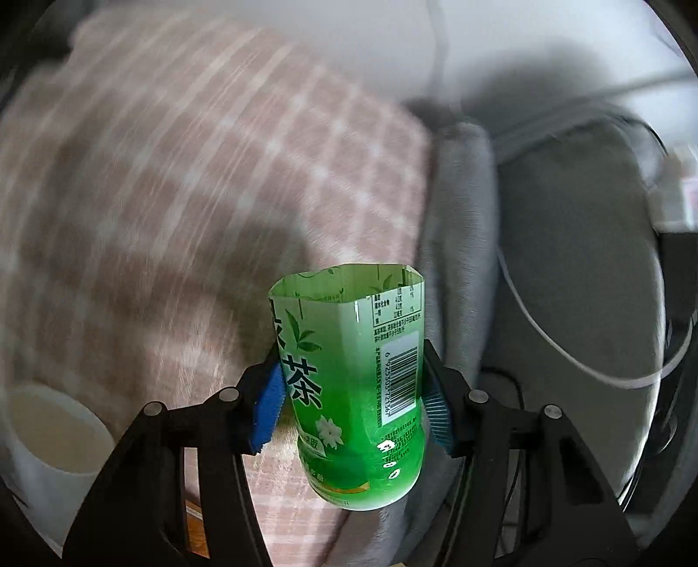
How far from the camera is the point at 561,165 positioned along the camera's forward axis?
15.9cm

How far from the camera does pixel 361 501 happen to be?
8.9cm

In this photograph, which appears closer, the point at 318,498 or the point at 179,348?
the point at 179,348

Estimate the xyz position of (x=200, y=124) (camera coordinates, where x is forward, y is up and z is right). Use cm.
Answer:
(12.6, 9.2, -9.1)

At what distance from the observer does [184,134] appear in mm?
121

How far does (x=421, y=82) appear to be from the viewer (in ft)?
0.728

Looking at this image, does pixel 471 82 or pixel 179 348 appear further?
pixel 471 82

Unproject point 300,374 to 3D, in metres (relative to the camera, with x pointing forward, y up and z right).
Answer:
(0.090, -0.035, -0.017)

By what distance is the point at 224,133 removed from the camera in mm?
134

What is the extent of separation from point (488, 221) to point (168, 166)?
20.7cm

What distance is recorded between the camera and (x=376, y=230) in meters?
0.183

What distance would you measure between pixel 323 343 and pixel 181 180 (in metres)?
0.120

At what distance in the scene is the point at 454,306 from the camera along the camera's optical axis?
0.530 ft

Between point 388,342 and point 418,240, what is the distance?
13.1 cm

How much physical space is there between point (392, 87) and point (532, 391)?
309 millimetres

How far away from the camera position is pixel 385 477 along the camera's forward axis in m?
0.089

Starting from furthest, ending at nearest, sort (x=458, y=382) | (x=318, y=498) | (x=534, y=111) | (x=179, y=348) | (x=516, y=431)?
(x=534, y=111) > (x=318, y=498) > (x=179, y=348) > (x=458, y=382) > (x=516, y=431)

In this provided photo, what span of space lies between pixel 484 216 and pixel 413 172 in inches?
2.80

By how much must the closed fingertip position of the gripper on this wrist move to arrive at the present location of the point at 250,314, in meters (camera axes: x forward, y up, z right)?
(0.009, 0.015, -0.055)

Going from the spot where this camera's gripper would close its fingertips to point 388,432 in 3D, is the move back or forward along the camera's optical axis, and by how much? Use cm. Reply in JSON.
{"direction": "back", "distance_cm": 4.0}

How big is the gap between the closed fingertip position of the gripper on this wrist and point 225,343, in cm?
6.8

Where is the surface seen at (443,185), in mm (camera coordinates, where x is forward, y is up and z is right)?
(185, 68, 70)

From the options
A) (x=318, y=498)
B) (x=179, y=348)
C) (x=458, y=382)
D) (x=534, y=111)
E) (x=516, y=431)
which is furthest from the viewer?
(x=534, y=111)

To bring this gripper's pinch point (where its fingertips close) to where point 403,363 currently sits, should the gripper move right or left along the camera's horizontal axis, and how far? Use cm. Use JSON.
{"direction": "right", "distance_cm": 1.8}

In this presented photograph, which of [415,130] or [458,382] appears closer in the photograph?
[458,382]

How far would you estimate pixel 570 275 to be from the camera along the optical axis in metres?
0.136

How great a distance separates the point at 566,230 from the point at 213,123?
24.9cm
